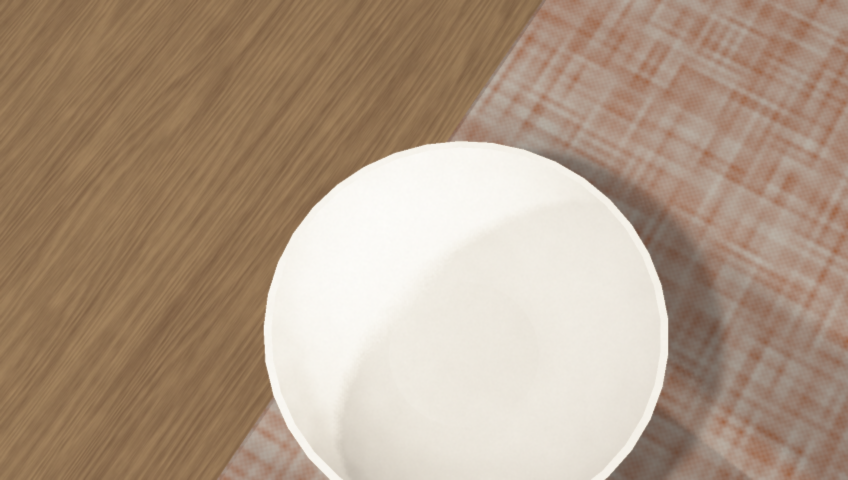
The bowl seen at (466, 322): more than 28 centimeters from the lens or not? Yes or no? Answer: Yes
Work out how far the bowl seen at (466, 322) is from the point at (593, 276). (in centimeters) Answer: ~6.0 centimeters
Please report the distance between the lens and the point at (685, 393). (in centimeters) Answer: ~46.7 centimeters
distance camera the point at (593, 276)
(in centimeters) Answer: ~46.4 centimeters
If you measured from the camera, would the point at (442, 132) or the point at (727, 44) be closer? Answer: The point at (727, 44)
Is it more than 70 centimeters from the camera to the point at (95, 467)? Yes or no? Answer: Yes
Is the separation between the point at (198, 378) and the camera under 300 centimeters? Yes or no? Answer: Yes
How far is it from the point at (543, 219) over to the point at (685, 393)? (in centimeters) Answer: ~9.8 centimeters
